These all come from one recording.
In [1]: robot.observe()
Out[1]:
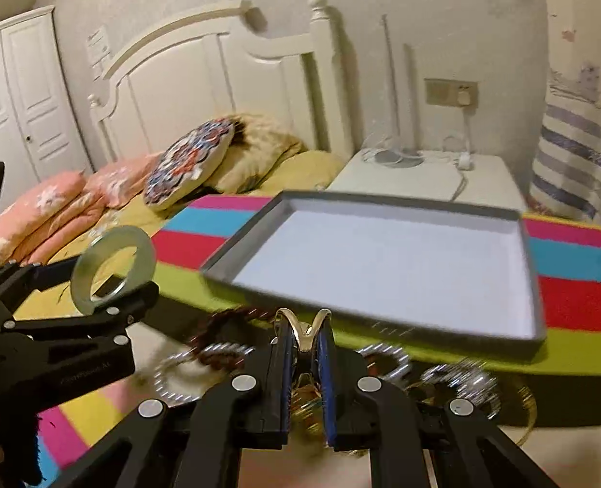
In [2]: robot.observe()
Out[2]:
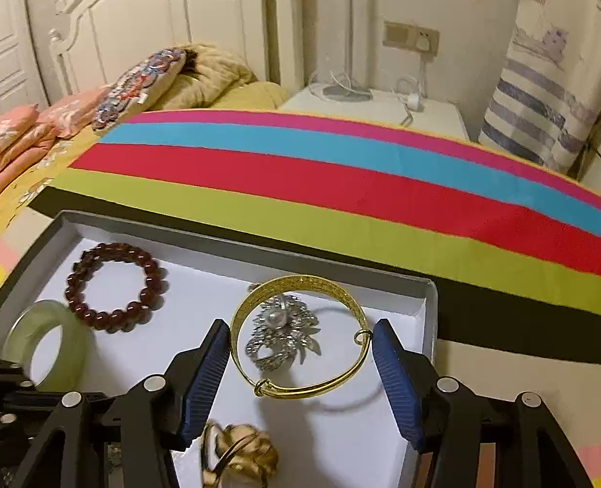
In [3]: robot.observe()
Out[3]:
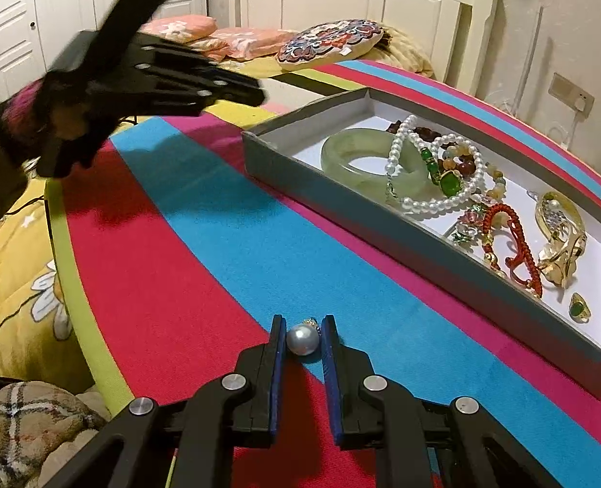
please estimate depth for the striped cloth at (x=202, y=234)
Its depth is about 17.2 cm.
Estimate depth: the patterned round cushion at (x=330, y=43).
Around 76.0 cm.
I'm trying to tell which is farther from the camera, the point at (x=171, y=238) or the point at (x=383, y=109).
It would be the point at (x=383, y=109).
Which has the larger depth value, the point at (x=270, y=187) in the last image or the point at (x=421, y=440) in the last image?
The point at (x=270, y=187) in the last image is further away.
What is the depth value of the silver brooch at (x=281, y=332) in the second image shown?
Close to 14.6 cm.
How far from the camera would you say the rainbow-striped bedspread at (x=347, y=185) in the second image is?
It's roughly 24.9 cm from the lens.
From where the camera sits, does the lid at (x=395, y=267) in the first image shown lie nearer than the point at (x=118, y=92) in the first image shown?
Yep.
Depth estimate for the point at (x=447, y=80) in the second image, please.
77.3 cm, roughly.
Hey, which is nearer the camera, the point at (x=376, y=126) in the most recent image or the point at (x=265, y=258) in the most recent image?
I'd say the point at (x=265, y=258) in the most recent image.
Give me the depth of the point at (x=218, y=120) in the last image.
Maybe 28.6 cm.
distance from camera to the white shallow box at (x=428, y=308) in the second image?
Approximately 13.4 cm.
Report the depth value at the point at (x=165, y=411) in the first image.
About 6.0 cm from the camera.
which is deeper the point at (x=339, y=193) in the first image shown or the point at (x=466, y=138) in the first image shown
The point at (x=466, y=138) in the first image shown, by depth.
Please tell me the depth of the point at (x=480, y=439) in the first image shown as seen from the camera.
Estimated at 4.9 cm.
